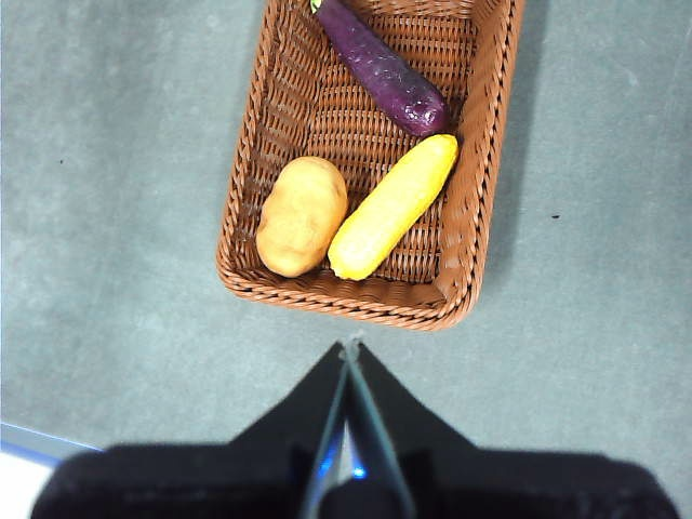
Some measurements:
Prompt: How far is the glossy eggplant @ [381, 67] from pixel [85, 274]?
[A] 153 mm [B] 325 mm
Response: [B]

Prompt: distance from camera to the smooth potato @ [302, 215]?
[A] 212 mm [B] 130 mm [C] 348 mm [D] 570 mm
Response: [C]

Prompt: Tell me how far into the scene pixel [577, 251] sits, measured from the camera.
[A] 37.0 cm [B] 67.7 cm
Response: [A]

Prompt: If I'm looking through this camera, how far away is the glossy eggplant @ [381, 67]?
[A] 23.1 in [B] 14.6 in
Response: [B]

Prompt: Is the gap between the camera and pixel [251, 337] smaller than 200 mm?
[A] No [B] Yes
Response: [A]

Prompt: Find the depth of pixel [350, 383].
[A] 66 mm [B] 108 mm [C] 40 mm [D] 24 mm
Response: [B]

